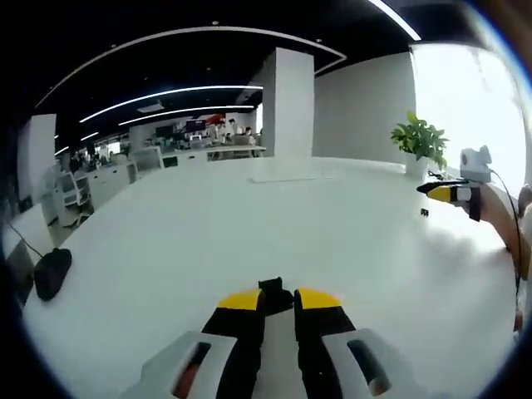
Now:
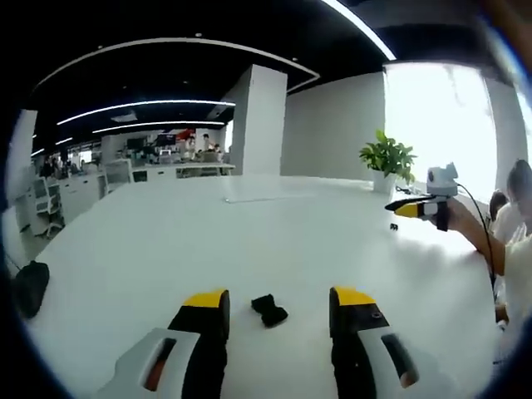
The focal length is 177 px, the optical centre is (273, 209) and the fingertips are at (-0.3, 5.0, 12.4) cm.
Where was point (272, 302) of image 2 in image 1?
[280, 285]
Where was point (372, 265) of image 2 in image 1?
[397, 255]
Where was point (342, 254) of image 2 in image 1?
[366, 240]
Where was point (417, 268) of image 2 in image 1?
[443, 261]
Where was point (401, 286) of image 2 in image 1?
[424, 280]
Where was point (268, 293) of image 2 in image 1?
[278, 276]
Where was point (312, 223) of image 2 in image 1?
[338, 204]
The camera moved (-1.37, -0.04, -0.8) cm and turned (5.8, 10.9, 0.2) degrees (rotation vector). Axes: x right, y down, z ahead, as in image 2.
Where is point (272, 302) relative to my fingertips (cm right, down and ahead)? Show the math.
In image 1: (280, 285)
Lens distortion: too large to triangulate
Depth ≈ 13.0 cm
Right of the camera ≈ -0.1 cm
Down from the camera ≈ 7.6 cm
Offset = (right, down, depth) - fingertips = (-0.1, 7.6, 13.0) - (-0.3, 5.0, 12.4) = (0.2, 2.6, 0.6) cm
Would the fingertips close on that exact spot? no
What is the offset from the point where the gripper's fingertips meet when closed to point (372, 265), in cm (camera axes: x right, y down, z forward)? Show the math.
In image 1: (397, 255)
Lens distortion: too large to triangulate
Depth ≈ 19.4 cm
Right of the camera ≈ 12.8 cm
Down from the camera ≈ 7.3 cm
Offset = (right, down, depth) - fingertips = (12.8, 7.3, 19.4) - (-0.3, 5.0, 12.4) = (13.1, 2.3, 7.0) cm
Would the fingertips close on that exact spot? no
